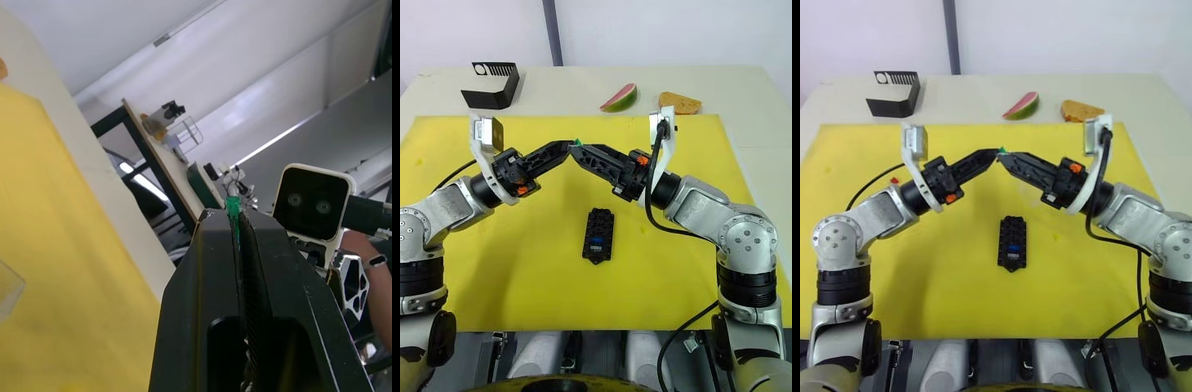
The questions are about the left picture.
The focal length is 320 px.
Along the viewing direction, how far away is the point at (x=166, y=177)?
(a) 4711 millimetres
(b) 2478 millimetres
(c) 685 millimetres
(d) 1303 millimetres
d
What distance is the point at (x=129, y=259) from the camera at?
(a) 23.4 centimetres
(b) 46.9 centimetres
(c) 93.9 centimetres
b
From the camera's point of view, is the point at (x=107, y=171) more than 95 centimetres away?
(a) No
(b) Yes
a
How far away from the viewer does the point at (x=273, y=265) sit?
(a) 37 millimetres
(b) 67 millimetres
b
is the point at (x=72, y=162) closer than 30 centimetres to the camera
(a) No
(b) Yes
a
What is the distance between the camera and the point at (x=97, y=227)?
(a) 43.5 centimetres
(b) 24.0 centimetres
a
